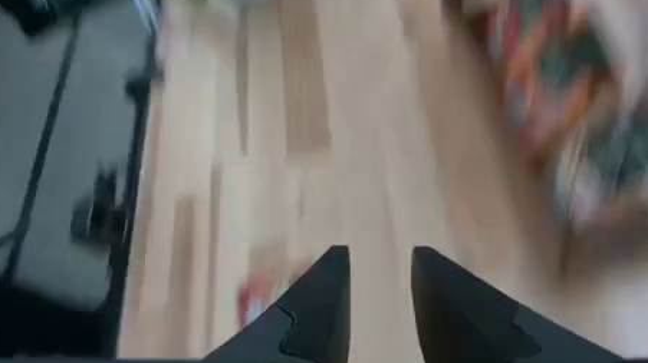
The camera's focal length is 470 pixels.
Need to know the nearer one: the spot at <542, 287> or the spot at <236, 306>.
The spot at <542, 287> and the spot at <236, 306> differ in depth, and the closer of them is the spot at <542, 287>.

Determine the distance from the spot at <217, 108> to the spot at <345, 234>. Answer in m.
The distance from the spot at <217, 108> to the spot at <345, 234> is 0.229 meters.

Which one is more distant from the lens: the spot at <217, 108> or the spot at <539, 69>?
Looking at the spot at <217, 108> and the spot at <539, 69>, the one further back is the spot at <217, 108>.

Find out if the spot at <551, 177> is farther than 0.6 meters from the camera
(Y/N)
N

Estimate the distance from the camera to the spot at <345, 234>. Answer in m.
From where the picture was taken, the spot at <345, 234> is about 0.385 meters away.

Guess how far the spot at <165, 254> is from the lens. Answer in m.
The distance from the camera to the spot at <165, 254> is 0.458 meters.

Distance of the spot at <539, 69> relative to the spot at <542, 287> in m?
The estimated distance from the spot at <539, 69> to the spot at <542, 287> is 0.146 meters.

